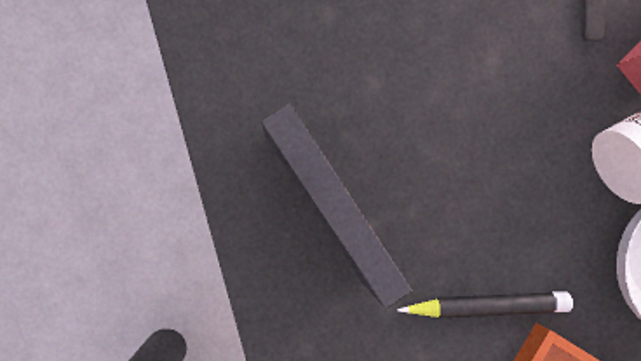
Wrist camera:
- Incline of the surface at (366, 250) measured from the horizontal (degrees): 0
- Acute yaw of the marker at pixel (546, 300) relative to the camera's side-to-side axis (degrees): 1
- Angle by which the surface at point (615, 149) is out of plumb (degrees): 0
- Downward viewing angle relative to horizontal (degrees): 85
